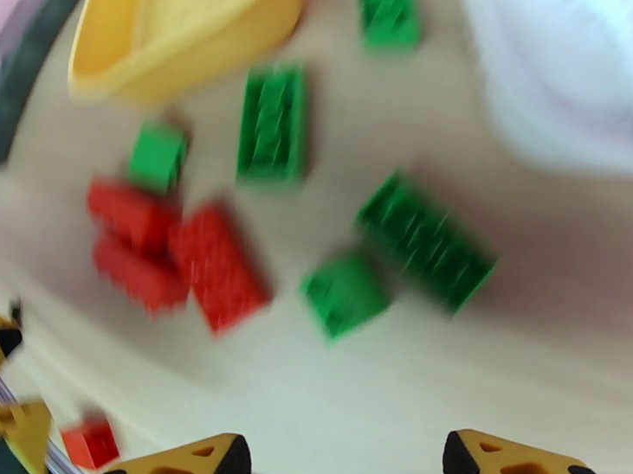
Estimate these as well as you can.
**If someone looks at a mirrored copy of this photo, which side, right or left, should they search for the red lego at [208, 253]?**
Right

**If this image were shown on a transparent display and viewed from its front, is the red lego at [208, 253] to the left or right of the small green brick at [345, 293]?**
Left

